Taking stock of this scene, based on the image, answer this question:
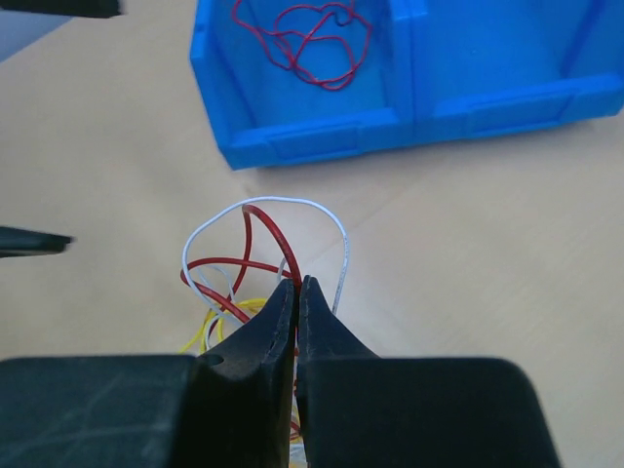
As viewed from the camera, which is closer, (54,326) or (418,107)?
(418,107)

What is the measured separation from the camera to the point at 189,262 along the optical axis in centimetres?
32.2

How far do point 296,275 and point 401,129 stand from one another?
18.7 centimetres

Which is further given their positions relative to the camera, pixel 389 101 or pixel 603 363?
pixel 389 101

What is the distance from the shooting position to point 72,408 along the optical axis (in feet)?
0.103

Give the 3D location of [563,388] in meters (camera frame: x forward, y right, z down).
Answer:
(0.239, 0.156, 0.095)

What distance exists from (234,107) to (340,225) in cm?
12.8

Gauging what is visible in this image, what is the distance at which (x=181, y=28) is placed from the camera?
1.520 feet

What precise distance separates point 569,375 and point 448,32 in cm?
31.8

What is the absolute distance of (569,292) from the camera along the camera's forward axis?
261 mm

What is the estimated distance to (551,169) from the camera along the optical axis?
301 mm

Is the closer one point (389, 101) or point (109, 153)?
point (389, 101)

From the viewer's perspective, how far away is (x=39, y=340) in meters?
0.323

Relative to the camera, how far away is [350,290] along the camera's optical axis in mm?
291

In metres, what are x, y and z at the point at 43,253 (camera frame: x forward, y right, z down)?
(0.125, -0.089, 0.005)

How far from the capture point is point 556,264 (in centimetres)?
27.1

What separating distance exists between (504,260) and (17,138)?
52.0cm
